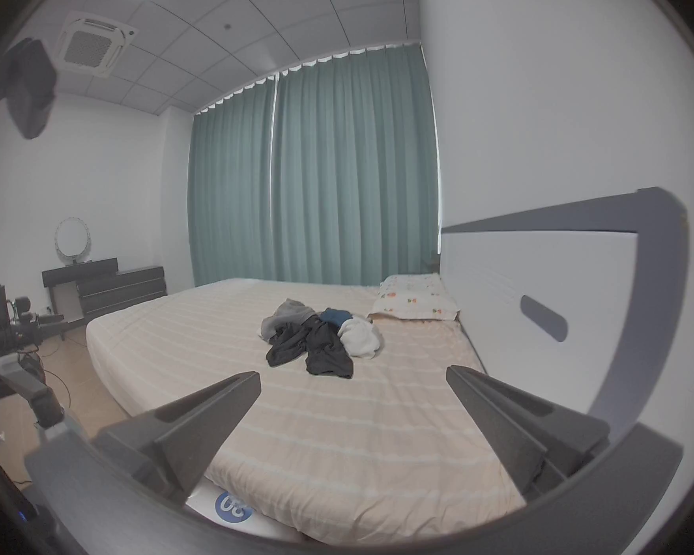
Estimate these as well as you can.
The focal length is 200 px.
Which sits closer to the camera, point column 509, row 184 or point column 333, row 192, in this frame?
Point column 509, row 184
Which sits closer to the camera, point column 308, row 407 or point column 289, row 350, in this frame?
Point column 308, row 407
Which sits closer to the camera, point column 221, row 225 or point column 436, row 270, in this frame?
Point column 436, row 270
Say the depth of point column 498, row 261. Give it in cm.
46.9 cm
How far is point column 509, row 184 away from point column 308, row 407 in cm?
74.1 cm
